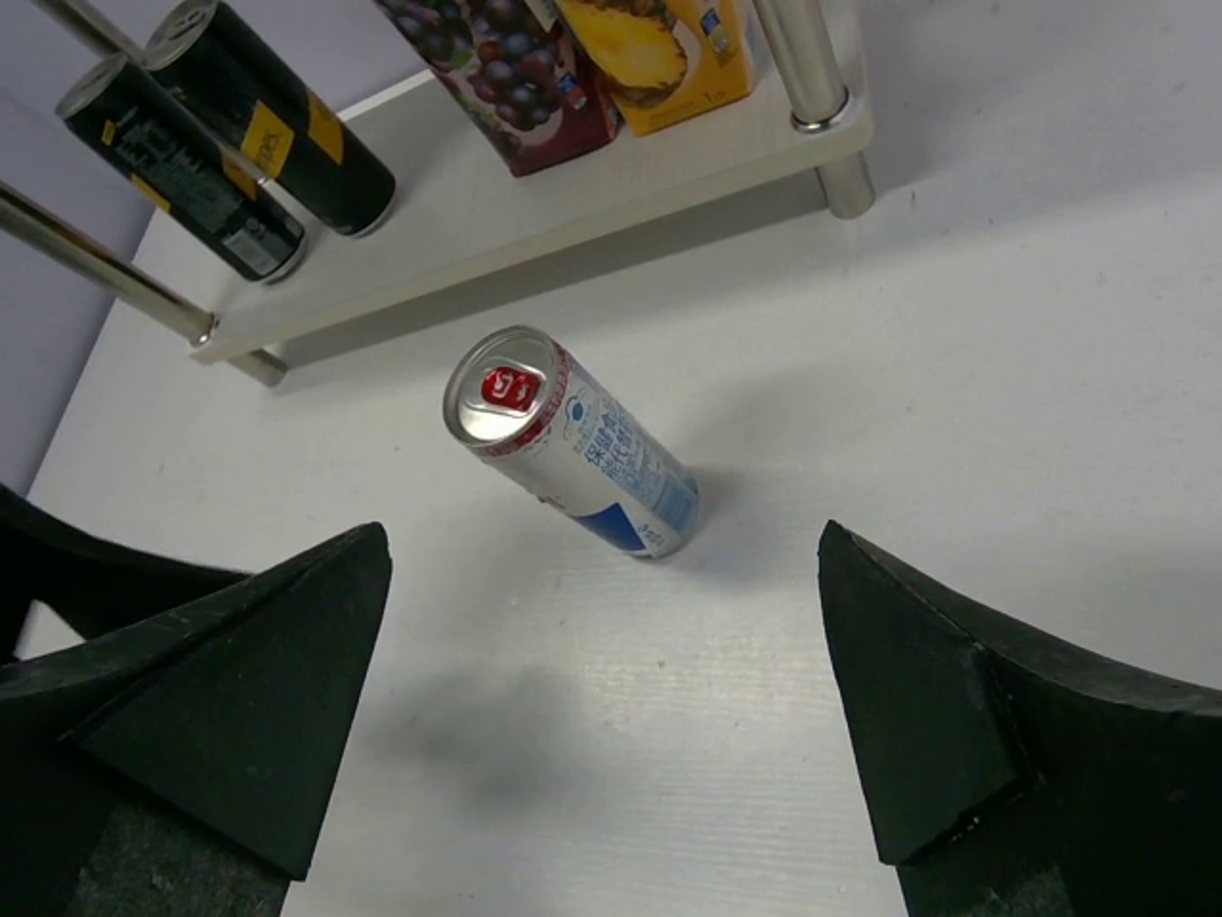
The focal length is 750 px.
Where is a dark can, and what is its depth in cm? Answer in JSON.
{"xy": [205, 56], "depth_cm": 38.7}
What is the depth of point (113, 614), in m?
0.30
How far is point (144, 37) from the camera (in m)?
0.70
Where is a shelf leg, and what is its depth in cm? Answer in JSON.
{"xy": [795, 27], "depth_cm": 30.9}
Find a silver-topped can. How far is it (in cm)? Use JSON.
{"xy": [524, 405], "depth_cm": 26.7}
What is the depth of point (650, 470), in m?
0.32
